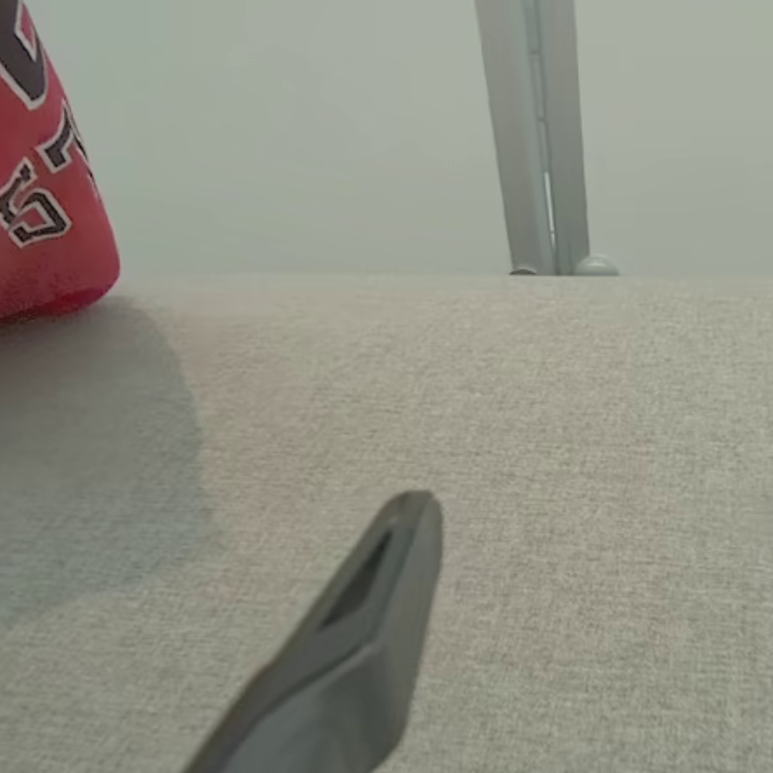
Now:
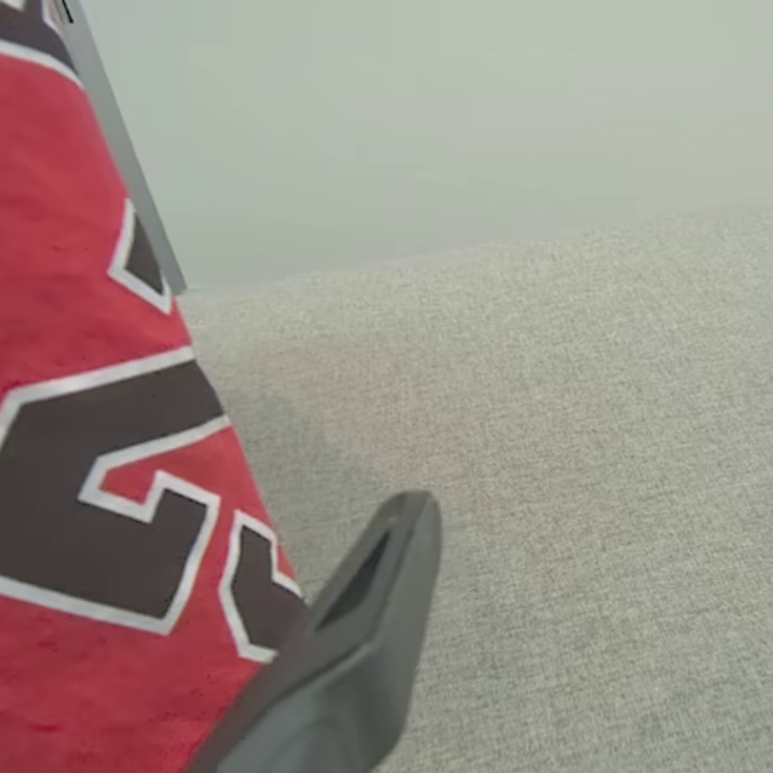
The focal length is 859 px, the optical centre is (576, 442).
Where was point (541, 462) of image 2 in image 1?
out of view
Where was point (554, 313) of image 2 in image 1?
out of view
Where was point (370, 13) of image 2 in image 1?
out of view
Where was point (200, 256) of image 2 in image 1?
[607, 224]
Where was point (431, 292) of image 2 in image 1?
out of view
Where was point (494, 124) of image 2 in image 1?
out of view
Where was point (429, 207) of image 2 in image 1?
out of view
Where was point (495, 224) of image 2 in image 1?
out of view
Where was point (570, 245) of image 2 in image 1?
out of view
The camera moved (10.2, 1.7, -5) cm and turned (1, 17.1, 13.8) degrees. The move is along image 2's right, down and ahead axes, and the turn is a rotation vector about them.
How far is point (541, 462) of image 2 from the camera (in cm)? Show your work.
In image 1: out of view, so can't triangulate
Estimated depth ≈ 29.4 cm
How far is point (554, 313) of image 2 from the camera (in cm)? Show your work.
In image 1: out of view, so can't triangulate
Estimated depth ≈ 38.7 cm
